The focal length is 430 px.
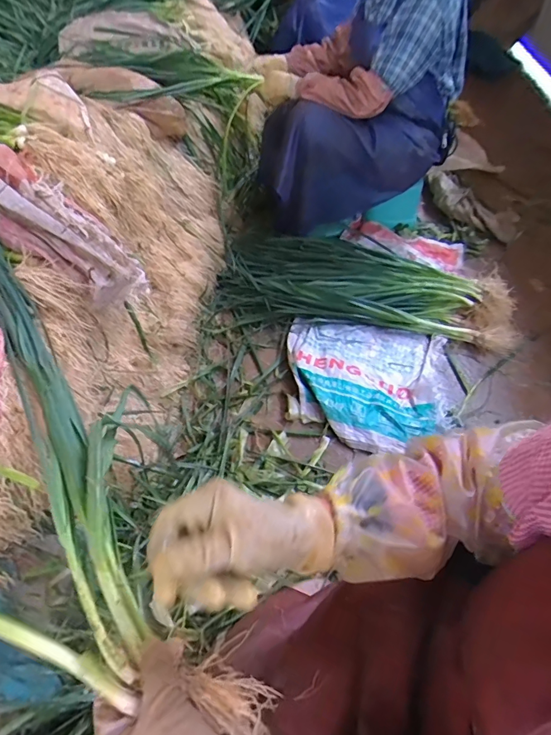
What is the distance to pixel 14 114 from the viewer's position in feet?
2.633

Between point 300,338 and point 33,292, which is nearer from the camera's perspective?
point 33,292

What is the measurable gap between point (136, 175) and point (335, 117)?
589mm

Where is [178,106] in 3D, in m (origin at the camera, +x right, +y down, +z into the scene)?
(-0.258, -0.696, 1.150)

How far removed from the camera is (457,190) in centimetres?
159.0

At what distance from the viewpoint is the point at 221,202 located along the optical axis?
132.7 centimetres

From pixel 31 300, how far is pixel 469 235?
148.4 cm

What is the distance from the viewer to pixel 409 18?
3.519 feet

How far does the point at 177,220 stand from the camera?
3.698ft

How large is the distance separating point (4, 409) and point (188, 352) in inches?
24.91

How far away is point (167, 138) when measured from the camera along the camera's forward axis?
1142 millimetres

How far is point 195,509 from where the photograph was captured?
12.76 inches

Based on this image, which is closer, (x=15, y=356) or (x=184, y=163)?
(x=15, y=356)

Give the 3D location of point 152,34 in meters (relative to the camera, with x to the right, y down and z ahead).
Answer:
(-0.427, -1.156, 1.496)

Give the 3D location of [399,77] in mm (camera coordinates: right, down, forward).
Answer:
(317, -745, 1104)

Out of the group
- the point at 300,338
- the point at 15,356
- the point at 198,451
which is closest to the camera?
the point at 15,356

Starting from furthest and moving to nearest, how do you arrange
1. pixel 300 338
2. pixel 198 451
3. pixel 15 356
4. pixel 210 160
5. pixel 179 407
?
1. pixel 210 160
2. pixel 300 338
3. pixel 179 407
4. pixel 198 451
5. pixel 15 356

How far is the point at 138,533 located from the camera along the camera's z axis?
2.442 ft

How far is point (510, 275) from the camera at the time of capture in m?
1.419

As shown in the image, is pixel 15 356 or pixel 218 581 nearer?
pixel 218 581

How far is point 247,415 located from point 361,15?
1.155m

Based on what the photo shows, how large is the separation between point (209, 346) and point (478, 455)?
0.872m

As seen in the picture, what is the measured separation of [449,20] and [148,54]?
1.012 metres
